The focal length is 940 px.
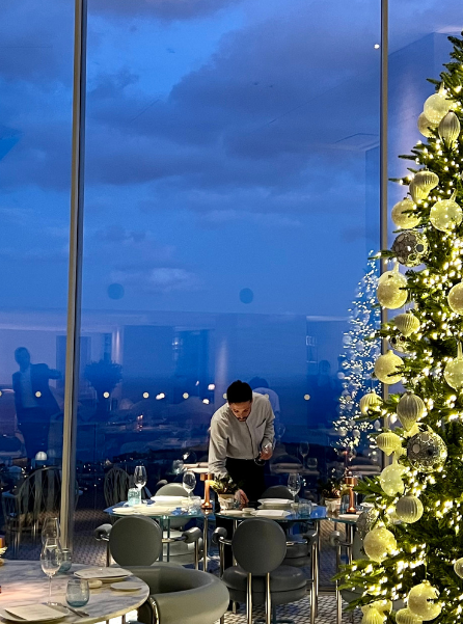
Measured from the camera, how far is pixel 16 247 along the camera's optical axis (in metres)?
7.08

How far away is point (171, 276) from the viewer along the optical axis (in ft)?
23.1

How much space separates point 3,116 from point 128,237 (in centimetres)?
134

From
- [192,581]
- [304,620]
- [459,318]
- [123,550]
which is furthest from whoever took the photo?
[304,620]

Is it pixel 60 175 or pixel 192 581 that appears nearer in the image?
pixel 192 581

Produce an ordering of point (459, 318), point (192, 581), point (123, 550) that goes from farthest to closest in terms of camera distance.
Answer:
point (123, 550) → point (192, 581) → point (459, 318)

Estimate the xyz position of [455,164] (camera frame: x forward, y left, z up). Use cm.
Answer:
(258, -62, 41)

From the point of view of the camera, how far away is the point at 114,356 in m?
7.00

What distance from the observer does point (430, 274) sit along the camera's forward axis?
2.58m

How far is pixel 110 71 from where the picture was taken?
7039mm

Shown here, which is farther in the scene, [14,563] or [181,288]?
[181,288]

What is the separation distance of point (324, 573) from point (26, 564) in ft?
9.66

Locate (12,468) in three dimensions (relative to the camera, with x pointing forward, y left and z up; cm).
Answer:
(704, 161, -115)

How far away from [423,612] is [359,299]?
4548 millimetres

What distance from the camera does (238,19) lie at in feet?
23.0

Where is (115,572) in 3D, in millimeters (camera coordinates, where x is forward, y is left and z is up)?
(4185, 502, -1129)

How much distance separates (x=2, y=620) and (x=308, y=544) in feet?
10.9

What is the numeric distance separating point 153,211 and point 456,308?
15.8ft

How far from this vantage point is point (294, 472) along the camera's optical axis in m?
7.00

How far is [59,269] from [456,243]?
4895mm

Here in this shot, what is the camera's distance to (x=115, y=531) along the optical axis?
5281 millimetres

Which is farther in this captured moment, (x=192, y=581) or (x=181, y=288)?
(x=181, y=288)

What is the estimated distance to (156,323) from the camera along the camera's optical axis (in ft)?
23.0
